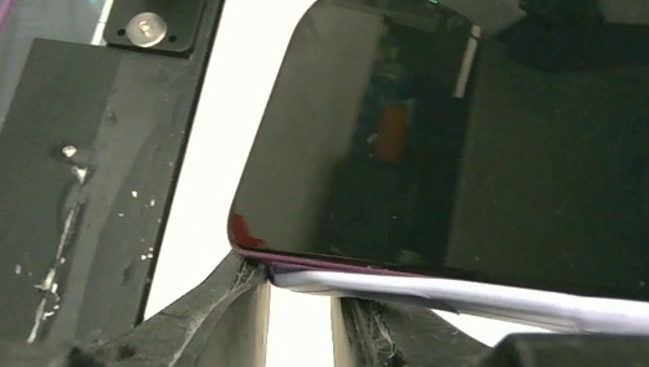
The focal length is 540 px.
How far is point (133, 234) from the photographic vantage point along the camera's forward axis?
0.36 meters

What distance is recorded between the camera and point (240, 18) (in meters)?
0.42

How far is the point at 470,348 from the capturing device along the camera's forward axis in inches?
3.06

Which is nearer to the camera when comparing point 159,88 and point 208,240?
point 208,240

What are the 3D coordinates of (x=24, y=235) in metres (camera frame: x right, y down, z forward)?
(-0.202, 0.035, 0.355)

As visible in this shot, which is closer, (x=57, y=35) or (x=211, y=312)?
(x=211, y=312)

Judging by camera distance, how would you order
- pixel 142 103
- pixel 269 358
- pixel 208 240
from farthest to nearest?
pixel 142 103
pixel 208 240
pixel 269 358

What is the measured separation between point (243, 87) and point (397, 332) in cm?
33.4

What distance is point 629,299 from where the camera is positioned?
8.3 centimetres

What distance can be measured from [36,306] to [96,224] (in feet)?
0.21

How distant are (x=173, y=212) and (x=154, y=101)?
0.281 feet

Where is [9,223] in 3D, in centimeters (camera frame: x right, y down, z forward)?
(-21.4, 2.7, 35.8)

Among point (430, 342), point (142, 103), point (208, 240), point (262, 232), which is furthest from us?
point (142, 103)

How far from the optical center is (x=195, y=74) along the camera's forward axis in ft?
1.31

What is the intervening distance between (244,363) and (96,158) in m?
0.32

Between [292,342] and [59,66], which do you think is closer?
[292,342]

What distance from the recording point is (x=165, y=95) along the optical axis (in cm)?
39.3

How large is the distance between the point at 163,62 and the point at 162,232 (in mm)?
130

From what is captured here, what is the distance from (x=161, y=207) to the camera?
36.4cm

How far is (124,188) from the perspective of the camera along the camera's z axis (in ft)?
1.21

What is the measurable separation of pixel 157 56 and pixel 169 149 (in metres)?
0.08

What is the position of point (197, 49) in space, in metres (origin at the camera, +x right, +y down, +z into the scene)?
(-0.096, -0.101, 0.405)

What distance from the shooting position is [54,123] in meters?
0.38
